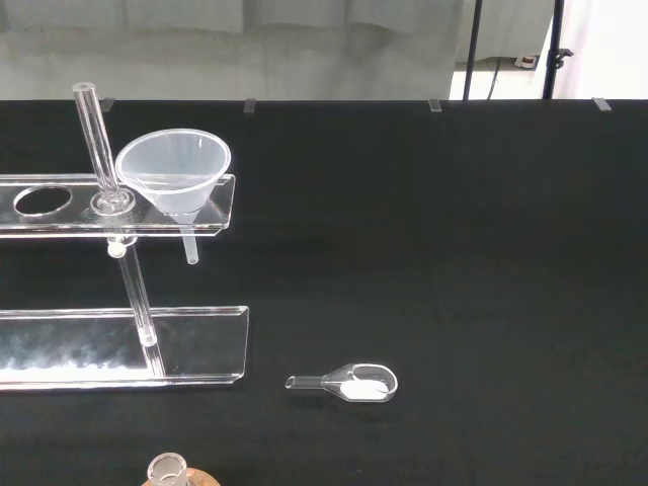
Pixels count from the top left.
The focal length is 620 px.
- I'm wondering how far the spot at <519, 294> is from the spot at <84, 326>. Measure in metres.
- About 0.478 m
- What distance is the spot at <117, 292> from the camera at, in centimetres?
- About 69.7 cm
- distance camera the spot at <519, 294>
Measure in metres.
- About 0.705 m
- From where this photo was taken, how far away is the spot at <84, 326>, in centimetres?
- About 65.6 cm
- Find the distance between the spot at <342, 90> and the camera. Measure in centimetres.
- About 149.9 cm
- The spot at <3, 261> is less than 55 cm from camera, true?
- No
